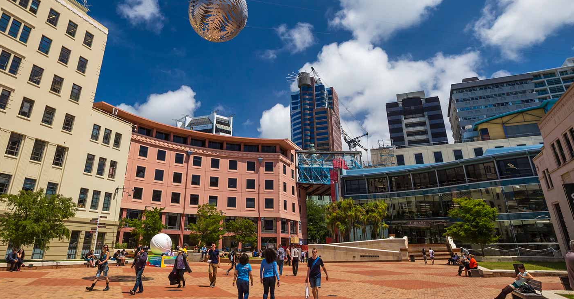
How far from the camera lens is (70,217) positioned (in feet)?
79.9

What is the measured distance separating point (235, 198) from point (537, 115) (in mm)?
56169

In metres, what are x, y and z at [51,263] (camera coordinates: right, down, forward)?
(-16.58, 8.02, 22.24)

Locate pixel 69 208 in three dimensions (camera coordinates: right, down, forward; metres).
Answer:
(-15.22, 4.09, 22.00)

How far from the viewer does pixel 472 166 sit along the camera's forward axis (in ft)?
164

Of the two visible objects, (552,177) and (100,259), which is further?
(552,177)

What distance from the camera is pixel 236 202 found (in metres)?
51.7

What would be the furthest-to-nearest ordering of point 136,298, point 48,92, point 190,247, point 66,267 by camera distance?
point 190,247
point 48,92
point 66,267
point 136,298

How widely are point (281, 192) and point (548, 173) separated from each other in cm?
3351

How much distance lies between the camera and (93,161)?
103 feet

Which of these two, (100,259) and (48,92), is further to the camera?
(48,92)

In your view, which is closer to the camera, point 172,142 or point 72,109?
point 72,109

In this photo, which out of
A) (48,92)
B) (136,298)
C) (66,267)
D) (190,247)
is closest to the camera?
(136,298)

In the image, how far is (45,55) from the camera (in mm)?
27389

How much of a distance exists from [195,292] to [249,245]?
3748 cm

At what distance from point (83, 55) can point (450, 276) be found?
36.0m

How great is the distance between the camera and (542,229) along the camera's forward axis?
43120mm

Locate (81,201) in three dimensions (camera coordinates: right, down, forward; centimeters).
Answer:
(-1951, 493, 2994)

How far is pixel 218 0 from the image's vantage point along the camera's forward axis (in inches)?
360

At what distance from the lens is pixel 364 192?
58807 mm

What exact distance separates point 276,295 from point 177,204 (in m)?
37.3

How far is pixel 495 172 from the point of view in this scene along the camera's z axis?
47960mm

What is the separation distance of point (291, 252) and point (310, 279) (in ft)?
44.8
